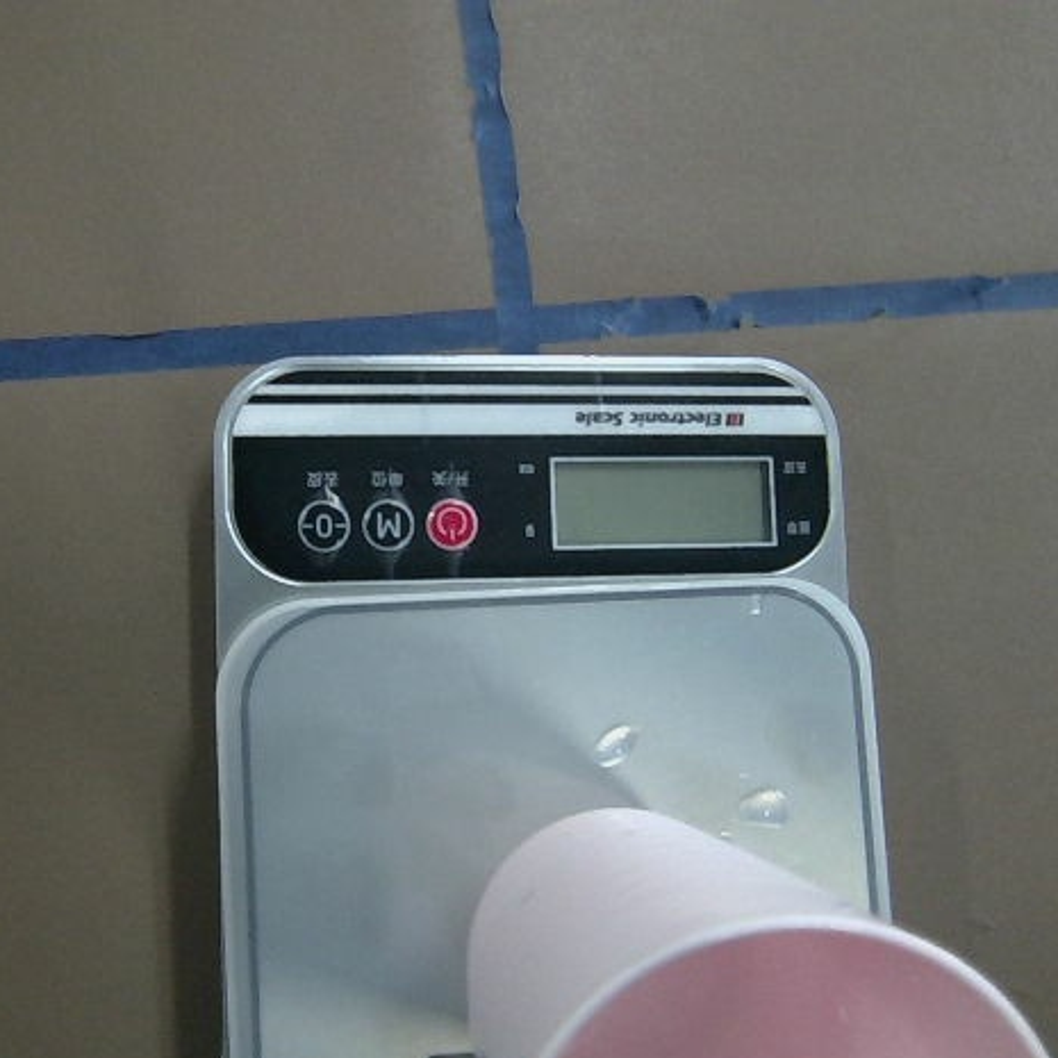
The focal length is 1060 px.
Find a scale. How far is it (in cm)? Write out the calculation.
Location: (531, 590)
Opposite edges: (218, 728), (871, 713)
Size in pixels = sqrt((871 - 218)^2 + (728 - 713)^2) = 653 px
Physical size ≈ 14.2 cm
Distance = focal length * physical size / size in pixels = 1060 * 14.2 / 653 = 23.1 cm
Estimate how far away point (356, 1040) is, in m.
0.217
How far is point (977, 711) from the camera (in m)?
0.277
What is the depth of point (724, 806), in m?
0.230
